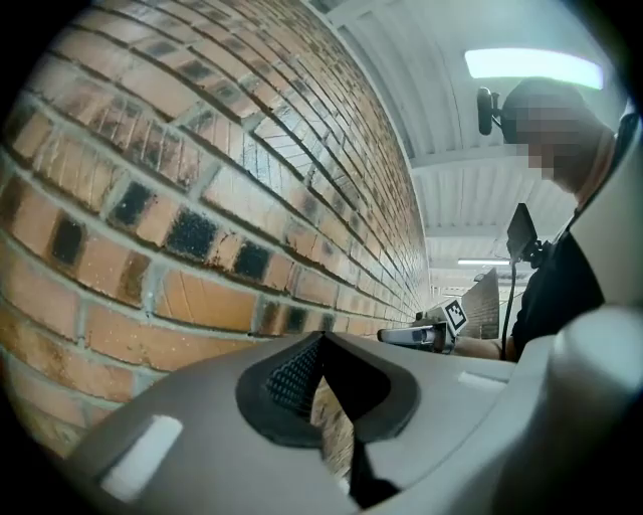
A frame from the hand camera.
Q1. Please report the distance between the lens and the surface at column 446, row 221. Roughly is fine. Don't use digits.
A1. eight feet

Q2. Please report the distance between the lens and the surface at column 428, row 232. Roughly is fine. Don't use digits.
A2. nine feet

Q3. Please report the distance between the lens and the surface at column 417, row 282. Roughly is fine. Don't use digits.
A3. five feet

Q4. Please report the distance between the lens and the surface at column 433, row 211. Roughly is fine. Don't use digits.
A4. seven feet

Q5. Quick sanity check: the surface at column 206, row 327 more than 0.7 feet out from the camera? Return a boolean.
A5. false

Q6. Distance, the surface at column 417, row 282 to the surface at column 428, row 232? Roughly is fine. Don't use digits.
A6. six feet

Q7. Assess if the surface at column 301, row 263 is at a larger distance from the camera than the surface at column 223, row 197. Return a boolean.
A7. true

